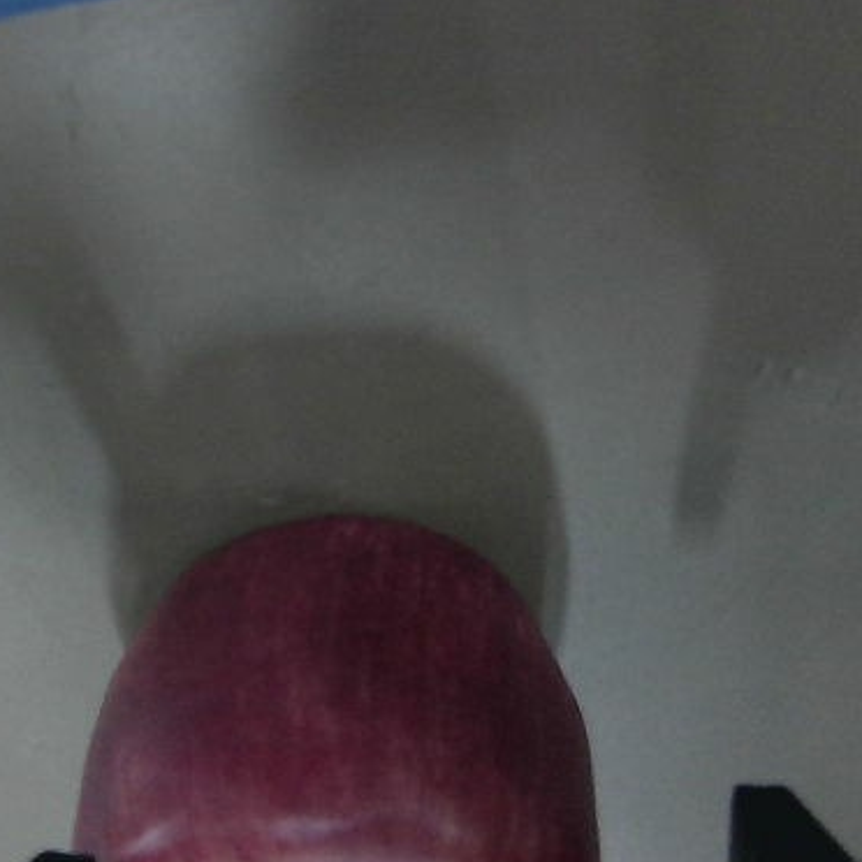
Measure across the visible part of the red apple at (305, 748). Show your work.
Physical size ≈ 7.1 cm
Edge pixels: (91, 748), (587, 748)
Size in pixels = 587 - 91 = 496 px
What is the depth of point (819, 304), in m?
0.154
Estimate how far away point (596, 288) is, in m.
0.154
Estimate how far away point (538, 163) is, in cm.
14.5
